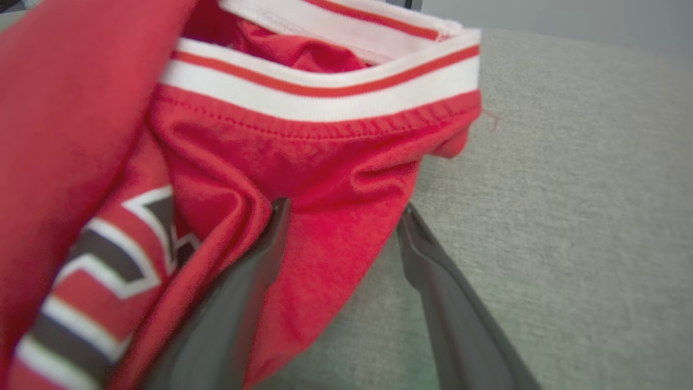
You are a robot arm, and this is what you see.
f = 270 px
**Question:** dist pixel x=94, y=91 to pixel x=515, y=287 in inches? Format: JSON
**Answer:** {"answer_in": 5.7}

**Question:** depth of pixel x=294, y=261
Give it in inches. Format: JSON
**Answer:** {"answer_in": 3.7}

**Question:** How far away does pixel x=515, y=287 sit from the point where this was shot in inches? Format: JSON
**Answer:** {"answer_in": 3.8}

**Question:** Has pixel x=215, y=163 got more than 1.5 inches of space between it and the camera? Format: JSON
**Answer:** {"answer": true}

**Question:** Could you figure out which of pixel x=128, y=28 and pixel x=500, y=166 is farther away? Format: JSON
**Answer:** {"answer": "pixel x=500, y=166"}

**Question:** Quick one: depth of pixel x=442, y=252 in inches? Format: JSON
**Answer:** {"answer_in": 3.1}

